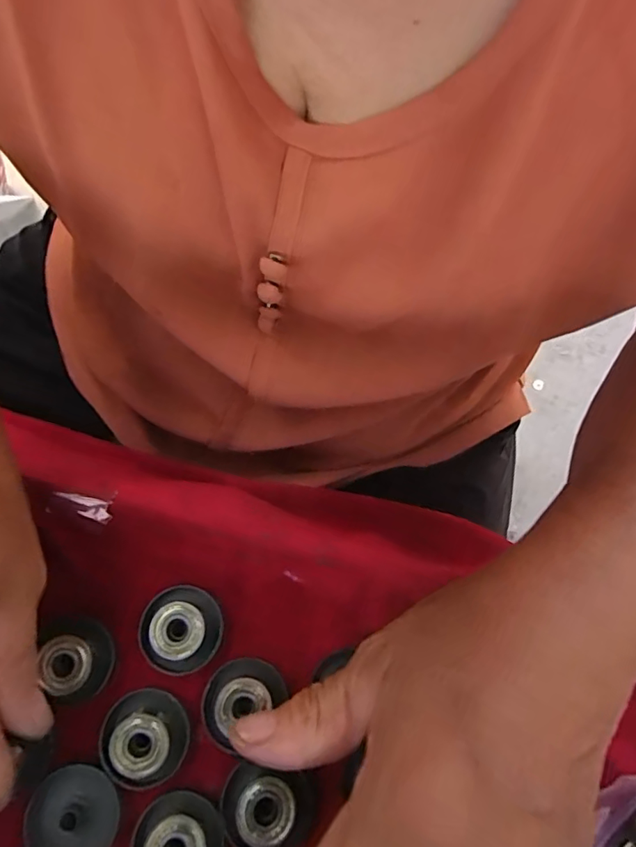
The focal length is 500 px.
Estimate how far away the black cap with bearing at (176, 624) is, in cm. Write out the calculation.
Endpoints: (181, 585), (181, 674)
Real size ≈ 3.6 cm
Size in pixels = 674 - 585 = 89 px
Depth = focal length × real size / size in pixels = 500 × 3.6 / 89 = 20.2 cm
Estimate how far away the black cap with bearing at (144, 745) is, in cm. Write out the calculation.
Endpoints: (144, 689), (144, 788)
Real size ≈ 3.7 cm
Size in pixels = 788 - 689 = 99 px
Depth = focal length × real size / size in pixels = 500 × 3.7 / 99 = 18.7 cm
